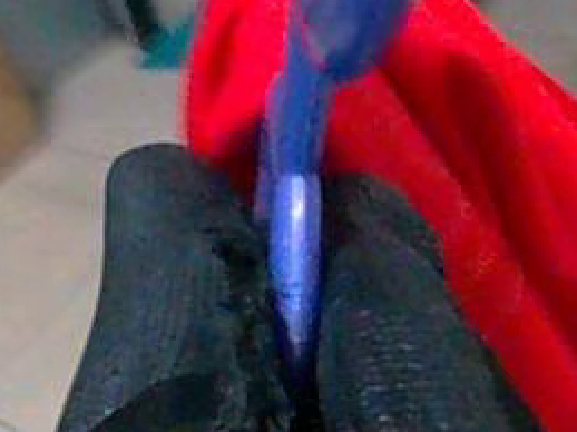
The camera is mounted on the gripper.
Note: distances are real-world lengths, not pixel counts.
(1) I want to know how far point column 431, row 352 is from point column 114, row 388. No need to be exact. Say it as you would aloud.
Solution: two centimetres
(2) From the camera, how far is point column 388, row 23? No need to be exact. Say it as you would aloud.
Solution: six centimetres
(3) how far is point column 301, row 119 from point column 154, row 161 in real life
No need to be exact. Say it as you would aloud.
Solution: two centimetres
